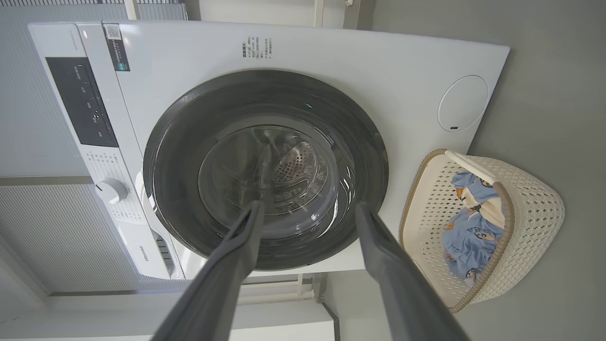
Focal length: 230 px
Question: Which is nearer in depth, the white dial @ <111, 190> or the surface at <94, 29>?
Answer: surface at <94, 29>

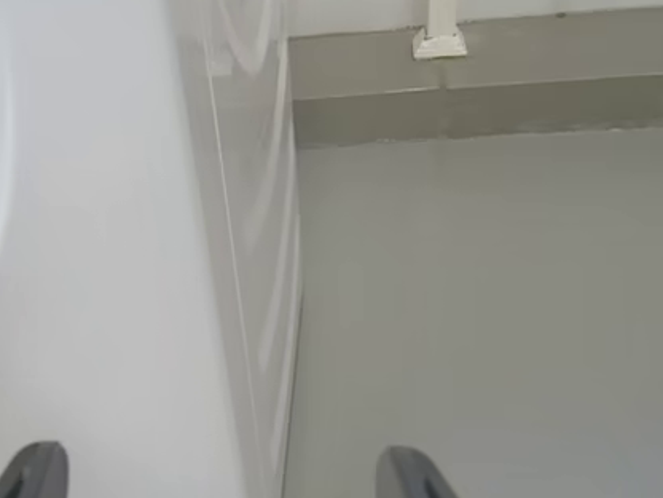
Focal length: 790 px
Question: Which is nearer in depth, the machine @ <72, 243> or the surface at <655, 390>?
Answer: machine @ <72, 243>

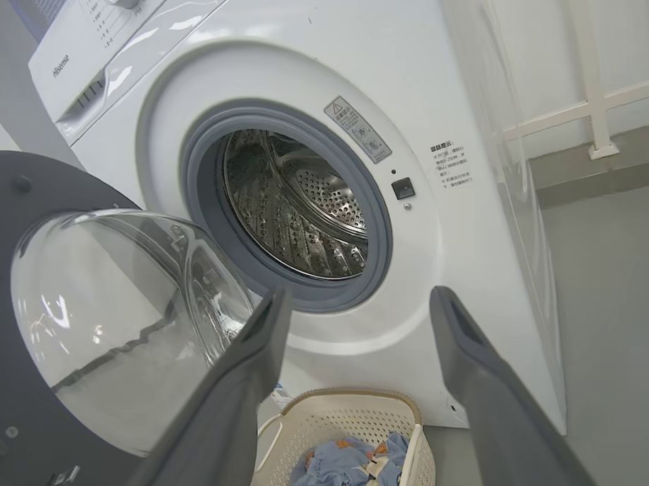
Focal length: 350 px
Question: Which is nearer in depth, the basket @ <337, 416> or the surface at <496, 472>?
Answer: surface at <496, 472>

